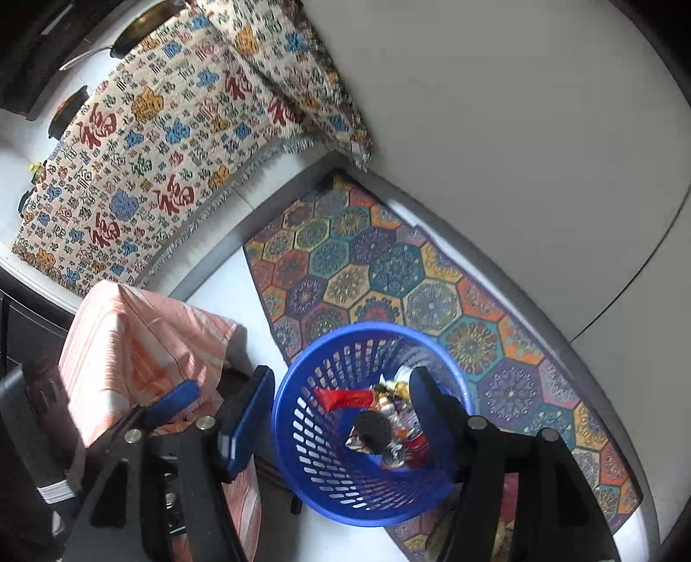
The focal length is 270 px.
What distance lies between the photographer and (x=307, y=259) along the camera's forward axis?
2.823 ft

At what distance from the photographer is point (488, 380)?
1.438 feet

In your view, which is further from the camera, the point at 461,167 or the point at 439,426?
the point at 461,167

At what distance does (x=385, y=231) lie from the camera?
2.520 feet

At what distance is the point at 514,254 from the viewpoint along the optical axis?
365 millimetres

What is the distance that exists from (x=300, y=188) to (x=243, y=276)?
15.51 inches

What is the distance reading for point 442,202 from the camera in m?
0.468

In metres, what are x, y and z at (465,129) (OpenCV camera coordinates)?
(0.166, -0.226, 0.274)

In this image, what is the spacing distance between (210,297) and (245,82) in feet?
2.619

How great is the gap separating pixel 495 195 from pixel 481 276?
0.249m

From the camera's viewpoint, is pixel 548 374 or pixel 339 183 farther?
pixel 339 183

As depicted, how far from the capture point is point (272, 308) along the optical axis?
81.1 cm

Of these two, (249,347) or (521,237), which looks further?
(249,347)

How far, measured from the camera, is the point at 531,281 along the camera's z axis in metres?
0.361

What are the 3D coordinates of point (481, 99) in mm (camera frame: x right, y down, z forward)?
(162, -231, 210)

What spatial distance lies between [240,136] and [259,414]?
0.803 meters

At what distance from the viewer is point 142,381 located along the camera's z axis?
275 millimetres
